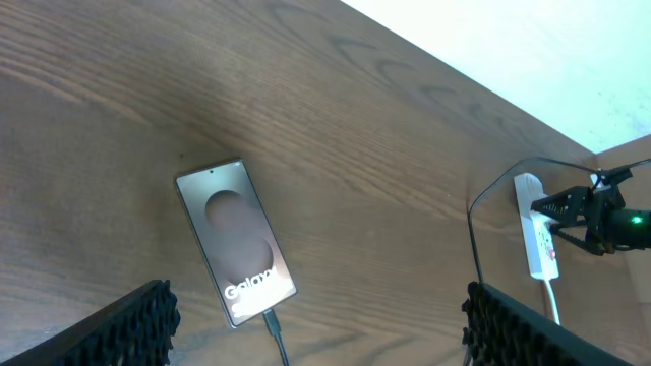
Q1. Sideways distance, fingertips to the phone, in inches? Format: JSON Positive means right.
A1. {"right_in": -3.8}

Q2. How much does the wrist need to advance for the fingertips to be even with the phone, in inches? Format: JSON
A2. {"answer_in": 8.3}

